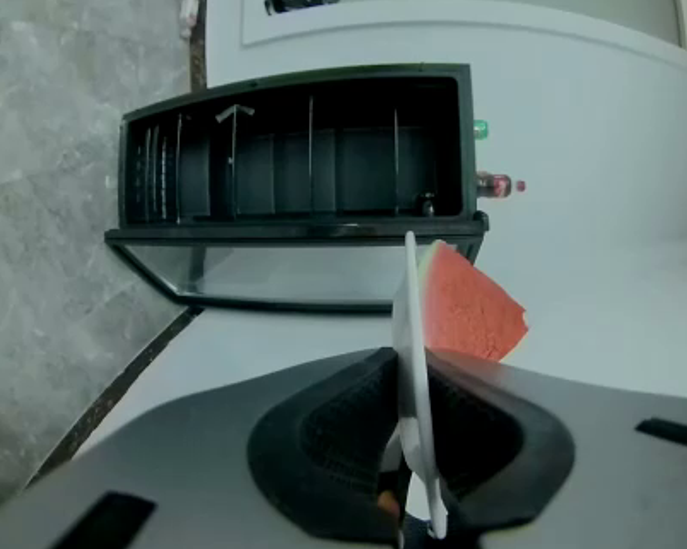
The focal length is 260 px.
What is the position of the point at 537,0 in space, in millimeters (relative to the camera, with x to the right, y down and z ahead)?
(697, -1037, 451)

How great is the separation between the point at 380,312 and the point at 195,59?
4.203 feet

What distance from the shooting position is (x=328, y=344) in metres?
0.816

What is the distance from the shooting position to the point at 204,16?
73.6 cm

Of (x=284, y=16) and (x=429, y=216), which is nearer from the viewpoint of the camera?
(x=429, y=216)

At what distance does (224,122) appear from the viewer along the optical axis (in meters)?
0.650

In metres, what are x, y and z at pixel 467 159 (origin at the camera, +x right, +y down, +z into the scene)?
(0.264, -0.245, 0.475)

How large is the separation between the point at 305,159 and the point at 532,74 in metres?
0.908

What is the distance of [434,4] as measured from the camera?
56.3 cm

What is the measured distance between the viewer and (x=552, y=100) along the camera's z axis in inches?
23.84

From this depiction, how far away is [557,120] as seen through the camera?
0.632 meters

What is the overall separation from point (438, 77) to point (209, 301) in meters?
1.040

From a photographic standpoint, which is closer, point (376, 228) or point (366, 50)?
point (376, 228)

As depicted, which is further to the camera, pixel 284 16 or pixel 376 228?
pixel 284 16

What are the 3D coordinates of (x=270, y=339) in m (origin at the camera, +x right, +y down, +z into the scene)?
(-0.240, 0.216, 0.881)

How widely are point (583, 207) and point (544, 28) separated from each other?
757 millimetres

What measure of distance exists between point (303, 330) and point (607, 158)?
1.362 metres

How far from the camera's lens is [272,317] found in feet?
3.170

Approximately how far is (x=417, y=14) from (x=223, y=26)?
0.798 m

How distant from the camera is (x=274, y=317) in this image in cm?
96.4

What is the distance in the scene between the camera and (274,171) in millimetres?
875
